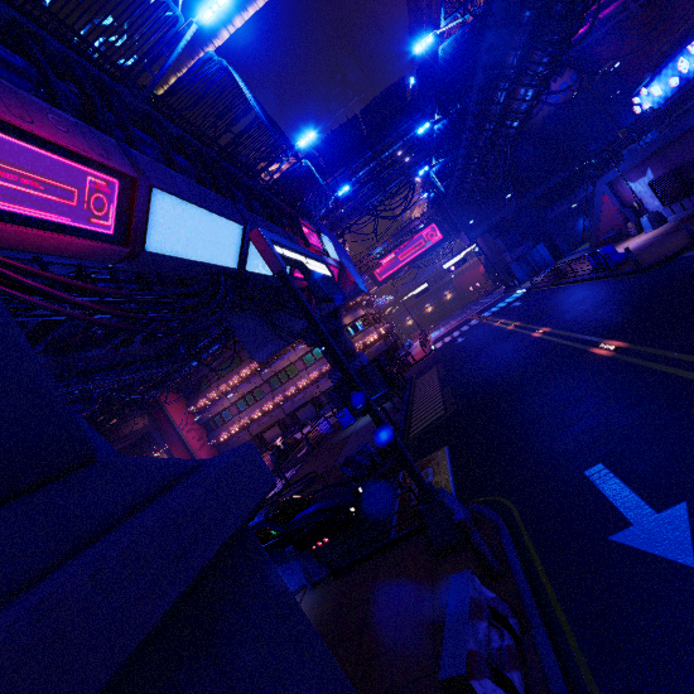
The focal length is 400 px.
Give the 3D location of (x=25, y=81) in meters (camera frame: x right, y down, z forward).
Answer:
(-5.51, -4.56, 6.86)

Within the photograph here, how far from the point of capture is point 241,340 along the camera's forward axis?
102ft

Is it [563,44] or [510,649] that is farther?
[563,44]

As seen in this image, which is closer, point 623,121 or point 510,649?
point 510,649

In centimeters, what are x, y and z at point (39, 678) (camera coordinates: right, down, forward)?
(-115, 124, 152)

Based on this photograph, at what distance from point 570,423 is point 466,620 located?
6.59 meters

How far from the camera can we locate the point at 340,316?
3008cm

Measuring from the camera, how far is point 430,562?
300 inches

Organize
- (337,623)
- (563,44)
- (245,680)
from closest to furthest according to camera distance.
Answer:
(245,680)
(337,623)
(563,44)

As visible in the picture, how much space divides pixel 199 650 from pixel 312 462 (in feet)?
72.6

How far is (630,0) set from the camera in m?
30.1

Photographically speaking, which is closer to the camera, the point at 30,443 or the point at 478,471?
the point at 30,443

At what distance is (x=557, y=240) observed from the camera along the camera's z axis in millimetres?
43298

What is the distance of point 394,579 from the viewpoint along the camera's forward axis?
7.83m

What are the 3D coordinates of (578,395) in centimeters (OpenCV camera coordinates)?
(616, 128, 1077)

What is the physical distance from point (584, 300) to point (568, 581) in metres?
18.0

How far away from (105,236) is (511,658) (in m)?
9.06

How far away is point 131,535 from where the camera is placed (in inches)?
85.3

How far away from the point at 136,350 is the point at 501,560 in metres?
28.3

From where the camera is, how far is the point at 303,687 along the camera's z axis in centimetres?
294

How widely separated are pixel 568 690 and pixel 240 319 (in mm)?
29345

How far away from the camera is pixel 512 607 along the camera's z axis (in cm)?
552

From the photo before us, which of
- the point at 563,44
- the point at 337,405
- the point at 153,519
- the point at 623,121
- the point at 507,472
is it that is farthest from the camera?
the point at 623,121
